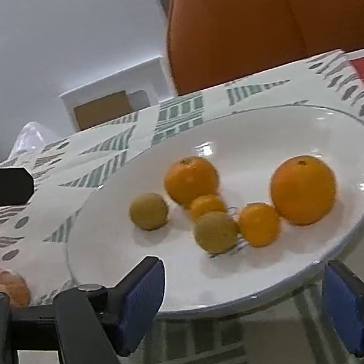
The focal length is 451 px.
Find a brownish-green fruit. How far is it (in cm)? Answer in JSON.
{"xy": [216, 230], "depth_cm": 25.9}
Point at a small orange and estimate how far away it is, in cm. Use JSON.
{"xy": [259, 225], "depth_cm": 25.6}
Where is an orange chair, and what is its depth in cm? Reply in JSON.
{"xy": [298, 3], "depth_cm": 78.4}
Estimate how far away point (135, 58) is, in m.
1.734
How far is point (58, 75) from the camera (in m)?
1.748
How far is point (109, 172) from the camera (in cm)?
42.7
